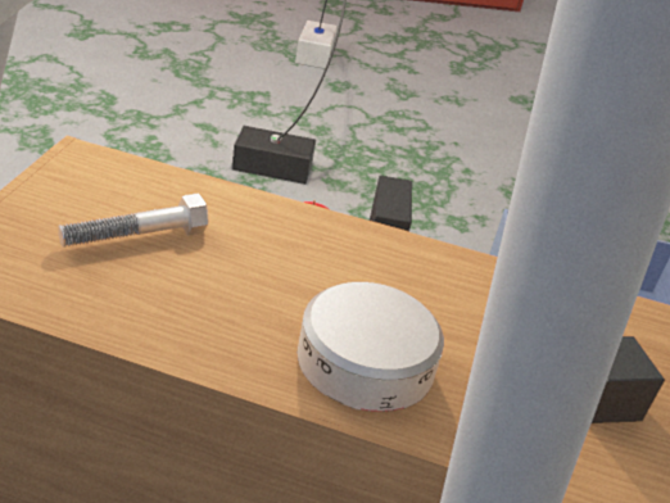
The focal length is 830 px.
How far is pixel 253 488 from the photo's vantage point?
1.699 feet

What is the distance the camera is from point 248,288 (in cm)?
55.8

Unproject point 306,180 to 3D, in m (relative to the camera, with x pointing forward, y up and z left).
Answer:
(1.054, 0.091, 0.037)

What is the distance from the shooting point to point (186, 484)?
535mm

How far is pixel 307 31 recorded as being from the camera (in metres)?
1.370

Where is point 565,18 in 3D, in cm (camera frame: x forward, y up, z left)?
(23.3, 6.4, -6.3)

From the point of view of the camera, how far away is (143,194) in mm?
629

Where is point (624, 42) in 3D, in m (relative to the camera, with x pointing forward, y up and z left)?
(0.222, 0.054, -0.075)

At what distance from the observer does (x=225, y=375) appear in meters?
0.489

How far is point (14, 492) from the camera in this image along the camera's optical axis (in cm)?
59.6

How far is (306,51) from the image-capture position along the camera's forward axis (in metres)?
1.348

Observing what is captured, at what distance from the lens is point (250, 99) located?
1.233 metres
